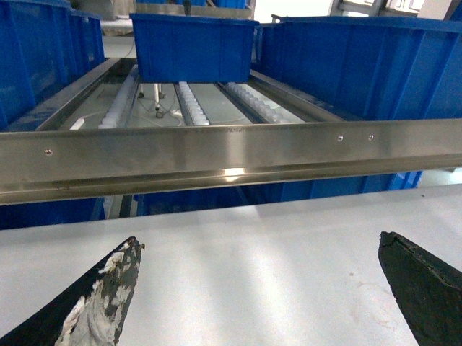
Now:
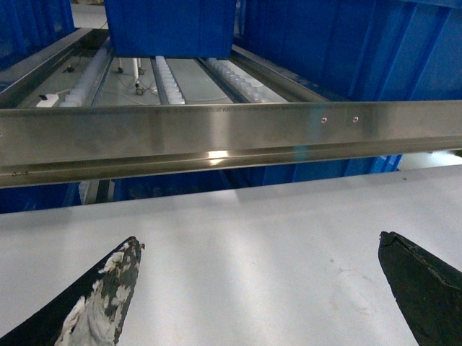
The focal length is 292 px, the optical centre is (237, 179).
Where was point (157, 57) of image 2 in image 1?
[181, 82]
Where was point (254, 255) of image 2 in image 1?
[274, 267]
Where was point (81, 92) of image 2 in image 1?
[116, 115]
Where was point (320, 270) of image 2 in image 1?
[340, 283]
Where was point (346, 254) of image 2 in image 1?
[365, 268]
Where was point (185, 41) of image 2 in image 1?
[207, 67]
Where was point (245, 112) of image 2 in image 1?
[263, 132]
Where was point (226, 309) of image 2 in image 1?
[248, 318]
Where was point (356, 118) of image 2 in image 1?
[371, 136]
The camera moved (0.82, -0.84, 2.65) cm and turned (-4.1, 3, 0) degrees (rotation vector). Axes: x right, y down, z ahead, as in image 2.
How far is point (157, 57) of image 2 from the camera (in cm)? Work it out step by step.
In image 1: (181, 82)
Lens distortion: small
Corrected for the turn = (181, 82) rotated by (4.1, -3, 0) degrees = (163, 57)
Disparity in x = 163 − 157 = 6 px, too small to triangulate
Depth by eye ≈ 77.2 cm
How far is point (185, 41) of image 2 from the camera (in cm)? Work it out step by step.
In image 1: (207, 67)
Lens distortion: small
Corrected for the turn = (207, 67) rotated by (4.1, -3, 0) degrees = (190, 41)
Disparity in x = 190 − 185 = 5 px, too small to triangulate
Depth by eye ≈ 78.1 cm
